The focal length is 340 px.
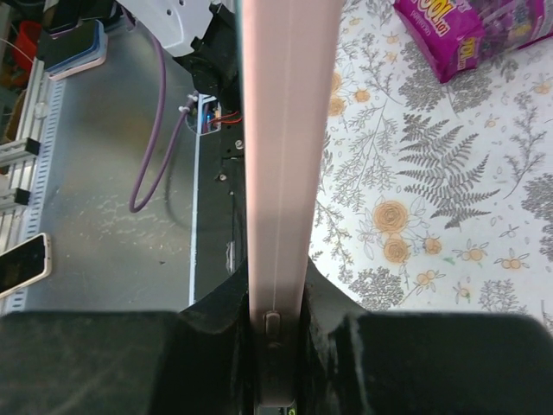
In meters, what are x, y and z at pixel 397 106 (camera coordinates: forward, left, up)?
(0.439, -0.153, 0.136)

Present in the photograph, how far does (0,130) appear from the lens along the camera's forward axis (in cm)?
185.0

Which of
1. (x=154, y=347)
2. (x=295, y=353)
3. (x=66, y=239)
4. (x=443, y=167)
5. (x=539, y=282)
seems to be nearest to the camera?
(x=154, y=347)

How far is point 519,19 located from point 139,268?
572 millimetres

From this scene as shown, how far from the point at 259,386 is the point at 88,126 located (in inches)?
27.28

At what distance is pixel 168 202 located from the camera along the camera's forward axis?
0.53 metres

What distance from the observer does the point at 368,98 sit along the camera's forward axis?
45.7cm

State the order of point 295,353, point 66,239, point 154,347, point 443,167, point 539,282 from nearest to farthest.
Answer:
point 154,347
point 295,353
point 539,282
point 443,167
point 66,239

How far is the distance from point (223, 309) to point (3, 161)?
832 millimetres

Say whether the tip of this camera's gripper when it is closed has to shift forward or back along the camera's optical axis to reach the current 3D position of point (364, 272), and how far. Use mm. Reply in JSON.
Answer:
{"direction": "forward", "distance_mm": 249}

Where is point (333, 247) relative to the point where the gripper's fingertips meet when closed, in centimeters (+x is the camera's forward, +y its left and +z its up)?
(26.9, -6.8, -2.6)

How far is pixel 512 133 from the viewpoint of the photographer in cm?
38.2

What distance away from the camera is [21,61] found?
2.09 m

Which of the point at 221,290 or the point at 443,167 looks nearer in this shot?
the point at 221,290

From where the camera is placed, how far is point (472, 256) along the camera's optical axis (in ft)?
1.19

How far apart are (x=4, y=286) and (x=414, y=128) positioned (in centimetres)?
71.5

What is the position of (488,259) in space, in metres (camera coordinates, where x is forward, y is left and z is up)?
(0.357, -0.222, -0.052)

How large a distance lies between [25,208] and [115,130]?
0.785 ft

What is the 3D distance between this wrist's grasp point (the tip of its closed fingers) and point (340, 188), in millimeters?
301

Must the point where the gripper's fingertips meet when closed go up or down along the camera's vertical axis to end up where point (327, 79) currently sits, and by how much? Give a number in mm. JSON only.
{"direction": "up", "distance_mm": 38}

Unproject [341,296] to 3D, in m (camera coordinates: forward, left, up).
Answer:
(0.088, -0.016, -0.022)

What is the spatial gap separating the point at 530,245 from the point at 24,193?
31.85 inches

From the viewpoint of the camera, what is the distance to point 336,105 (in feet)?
1.54

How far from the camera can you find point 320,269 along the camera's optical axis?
417mm

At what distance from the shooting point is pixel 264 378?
0.09 m

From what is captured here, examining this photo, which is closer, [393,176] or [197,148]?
[393,176]

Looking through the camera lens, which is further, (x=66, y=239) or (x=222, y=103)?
(x=66, y=239)
